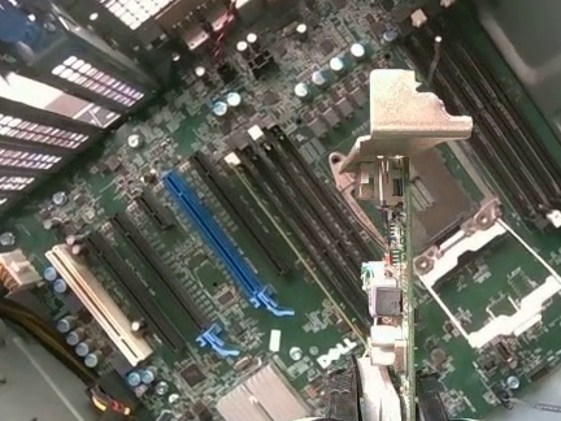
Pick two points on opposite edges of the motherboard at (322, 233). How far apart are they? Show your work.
Physical span ≈ 30.5 cm
Opposite edges: (127, 382), (518, 85)
Span in pixels = √((518 − 127)² + (382 − 85)²) = 491 px
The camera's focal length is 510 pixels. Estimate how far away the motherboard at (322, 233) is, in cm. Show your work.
Distance from the camera = focal length × physical span / span in pixels = 510 × 30.5 / 491 = 31.7 cm
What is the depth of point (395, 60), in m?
0.312
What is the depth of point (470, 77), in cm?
31.2
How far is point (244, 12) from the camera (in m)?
0.288
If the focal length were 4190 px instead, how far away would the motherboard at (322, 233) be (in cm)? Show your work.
Distance from the camera = focal length × physical span / span in pixels = 4190 × 30.5 / 491 = 260.3 cm
